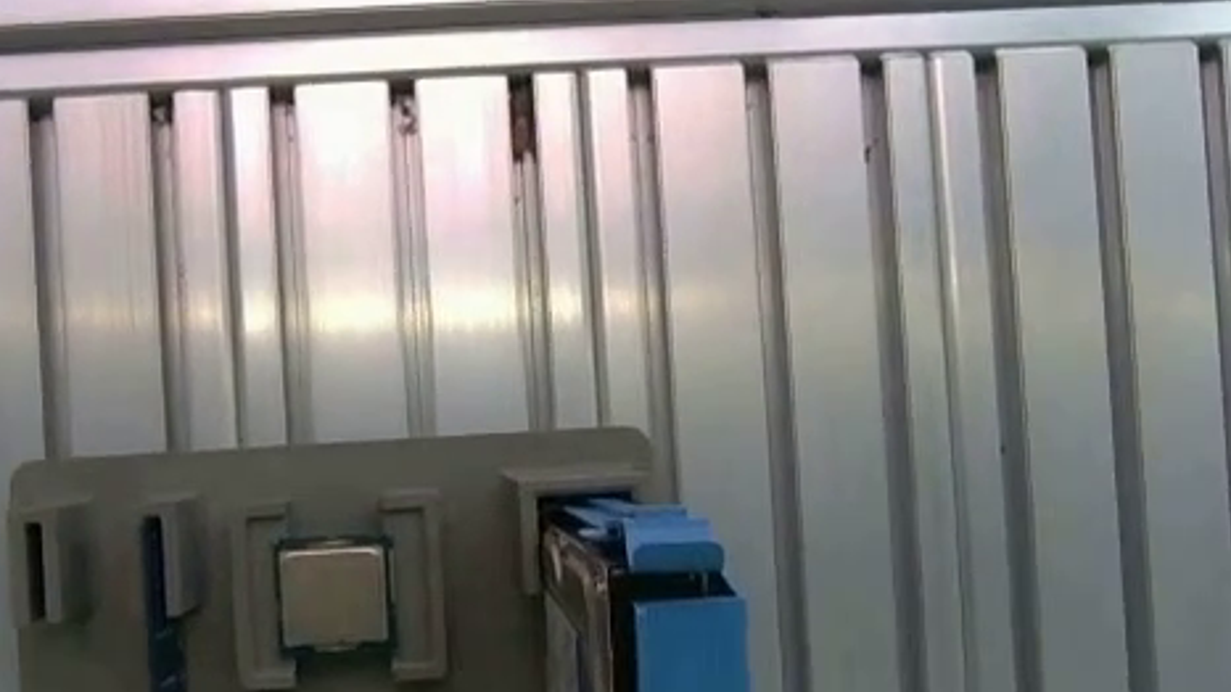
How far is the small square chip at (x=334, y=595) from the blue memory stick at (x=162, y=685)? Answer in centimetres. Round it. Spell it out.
six centimetres

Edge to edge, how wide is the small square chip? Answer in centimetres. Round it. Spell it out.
three centimetres

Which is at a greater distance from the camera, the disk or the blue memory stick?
the blue memory stick

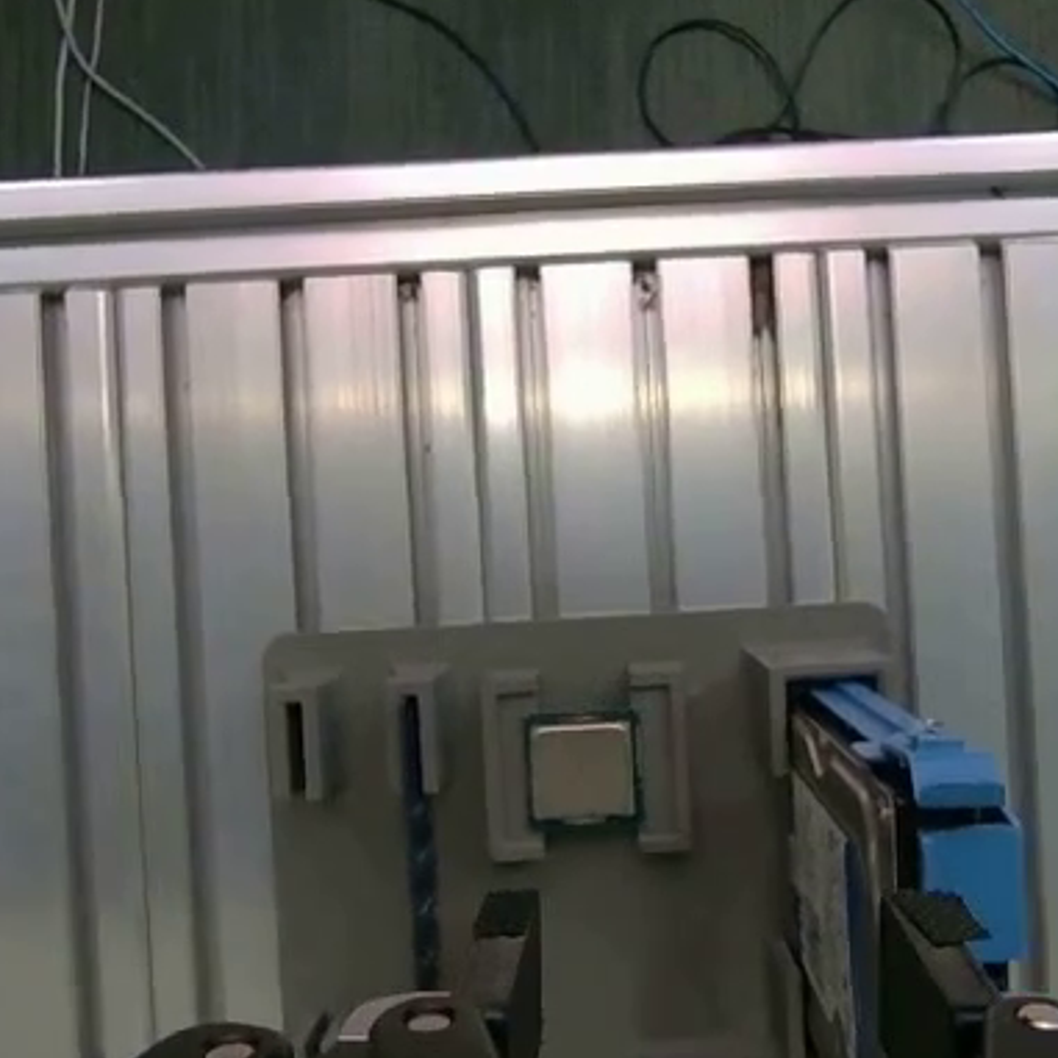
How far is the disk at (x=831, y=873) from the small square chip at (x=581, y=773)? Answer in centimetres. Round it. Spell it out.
ten centimetres

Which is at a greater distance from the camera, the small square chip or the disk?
the small square chip

